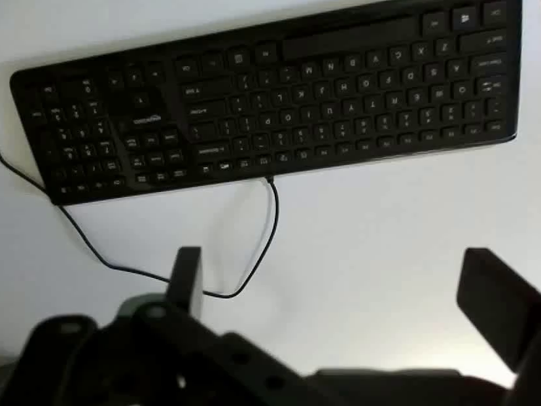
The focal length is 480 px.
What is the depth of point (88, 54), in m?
0.443
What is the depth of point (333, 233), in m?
0.515
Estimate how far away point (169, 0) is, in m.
0.416
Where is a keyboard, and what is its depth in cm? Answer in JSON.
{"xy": [369, 82], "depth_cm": 41.9}
